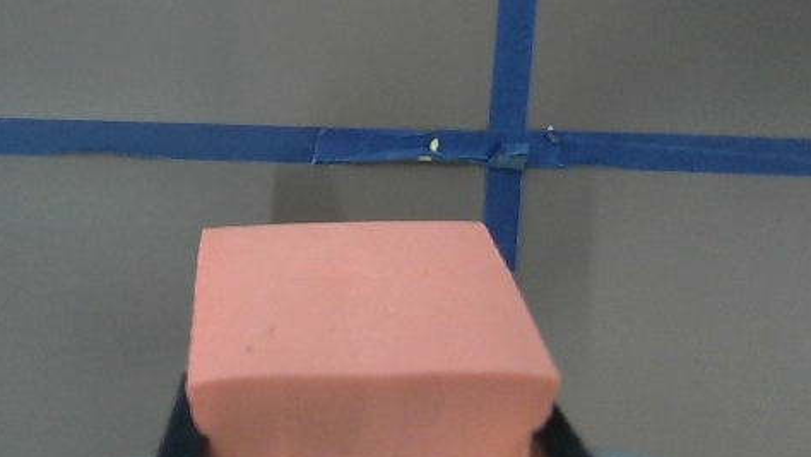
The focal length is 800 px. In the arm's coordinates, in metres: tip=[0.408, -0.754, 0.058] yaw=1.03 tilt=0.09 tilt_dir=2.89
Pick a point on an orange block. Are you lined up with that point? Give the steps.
Orange block: at (372, 372)
Spot straight below the gripper: (357, 412)
Offset right in the picture ≈ 0.003 m
Offset up in the picture ≈ 0.013 m
Picture right, in the arm's axes = (cos(yaw), sin(yaw)) = (cos(1.03), sin(1.03)) = (0.515, 0.857)
Picture up, in the arm's axes = (-sin(yaw), cos(yaw)) = (-0.857, 0.515)
Move = offset right × picture right + offset up × picture up = 0.003 × (0.515, 0.857) + 0.013 × (-0.857, 0.515) = (-0.010, 0.009) m
Goal = tip + move = (0.408, -0.754) + (-0.010, 0.009) = (0.398, -0.745) m
Length of the move = √((-0.010)² + 0.009²) = 0.013 m
Lined up (within 0.02 m)? 0.013 < 0.02, so yes
